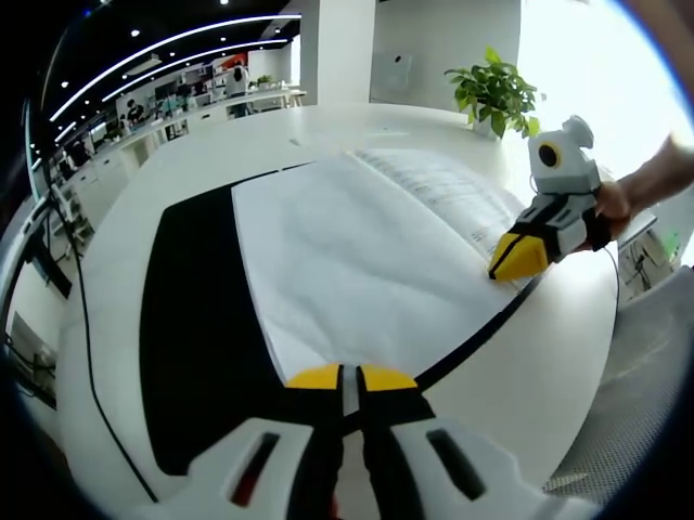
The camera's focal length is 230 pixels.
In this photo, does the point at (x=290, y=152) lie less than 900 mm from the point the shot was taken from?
Yes
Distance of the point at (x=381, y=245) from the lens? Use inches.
Approx. 7.4 in
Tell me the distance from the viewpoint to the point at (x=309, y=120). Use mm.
Approx. 570 mm
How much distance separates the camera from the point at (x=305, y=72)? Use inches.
Approx. 82.7 in
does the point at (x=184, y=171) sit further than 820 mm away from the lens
No
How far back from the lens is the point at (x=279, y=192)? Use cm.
Approx. 25.3 cm
